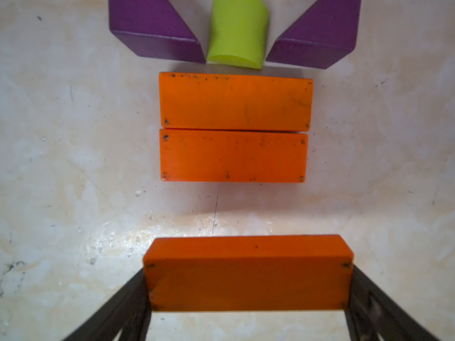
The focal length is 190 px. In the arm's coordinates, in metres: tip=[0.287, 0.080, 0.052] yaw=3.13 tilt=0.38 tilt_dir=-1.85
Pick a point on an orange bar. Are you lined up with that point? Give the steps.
Orange bar: at (248, 274)
Where the gripper would land: (240, 277)
Offset right in the picture ≈ 0.002 m
Offset up in the picture ≈ 0.009 m
Picture right, in the arm's axes = (cos(yaw), sin(yaw)) = (cos(3.13), sin(3.13)) = (-1.000, 0.012)
Picture up, in the arm's axes = (-sin(yaw), cos(yaw)) = (-0.012, -1.000)
Move = offset right × picture right + offset up × picture up = 0.002 × (-1.000, 0.012) + 0.009 × (-0.012, -1.000) = (-0.002, -0.009) m
Goal = tip + move = (0.287, 0.080) + (-0.002, -0.009) = (0.285, 0.071) m
Distance to move = √((-0.002)² + (-0.009)²) = 0.009 m
Lined up (within 0.02 m)? 0.009 < 0.02, so yes
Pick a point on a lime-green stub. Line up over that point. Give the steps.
Lime-green stub: at (237, 32)
Where the gripper would land: (240, 277)
Offset right in the picture ≈ 0.000 m
Offset up in the picture ≈ 0.121 m
Picture right, in the arm's axes = (cos(yaw), sin(yaw)) = (cos(3.13), sin(3.13)) = (-1.000, 0.012)
Picture up, in the arm's axes = (-sin(yaw), cos(yaw)) = (-0.012, -1.000)
Move = offset right × picture right + offset up × picture up = 0.000 × (-1.000, 0.012) + 0.121 × (-0.012, -1.000) = (-0.001, -0.121) m
Goal = tip + move = (0.287, 0.080) + (-0.001, -0.121) = (0.286, -0.041) m
Distance to move = √((-0.001)² + (-0.121)²) = 0.121 m
Lined up before the move (within 0.02 m)? 0.121 ≥ 0.02, so no
